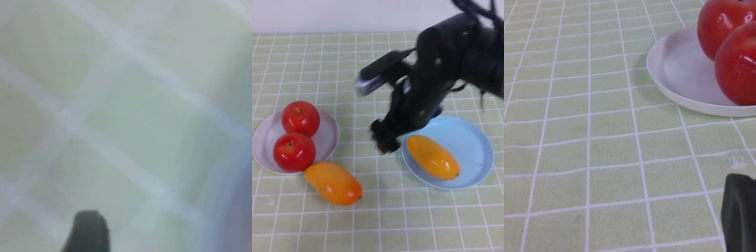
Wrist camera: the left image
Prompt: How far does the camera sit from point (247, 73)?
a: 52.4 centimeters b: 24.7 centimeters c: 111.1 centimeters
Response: b

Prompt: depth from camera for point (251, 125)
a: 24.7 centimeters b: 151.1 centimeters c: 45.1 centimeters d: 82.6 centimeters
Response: a

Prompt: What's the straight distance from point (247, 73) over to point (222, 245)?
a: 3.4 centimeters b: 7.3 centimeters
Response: b

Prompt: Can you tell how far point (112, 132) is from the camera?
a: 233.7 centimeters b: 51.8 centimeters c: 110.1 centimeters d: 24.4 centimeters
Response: d

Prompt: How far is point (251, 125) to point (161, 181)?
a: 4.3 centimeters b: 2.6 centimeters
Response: a

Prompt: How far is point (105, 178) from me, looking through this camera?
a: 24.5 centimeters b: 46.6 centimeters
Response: a

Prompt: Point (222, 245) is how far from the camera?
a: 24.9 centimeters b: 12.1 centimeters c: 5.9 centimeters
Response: a

